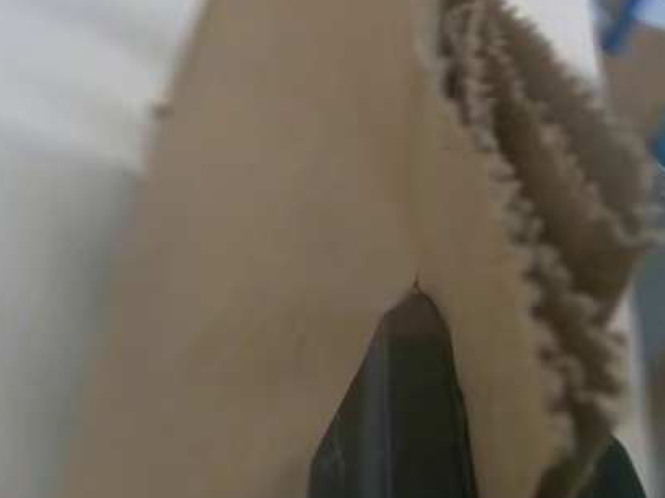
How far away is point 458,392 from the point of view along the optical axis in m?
0.07

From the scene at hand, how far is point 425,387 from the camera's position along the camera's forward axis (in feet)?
0.21

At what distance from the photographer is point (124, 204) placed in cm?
22.2

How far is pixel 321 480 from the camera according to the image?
6.3 cm

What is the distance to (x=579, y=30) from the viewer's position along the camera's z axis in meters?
0.47

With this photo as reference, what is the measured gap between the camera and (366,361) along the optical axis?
0.239 feet

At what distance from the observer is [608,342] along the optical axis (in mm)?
60
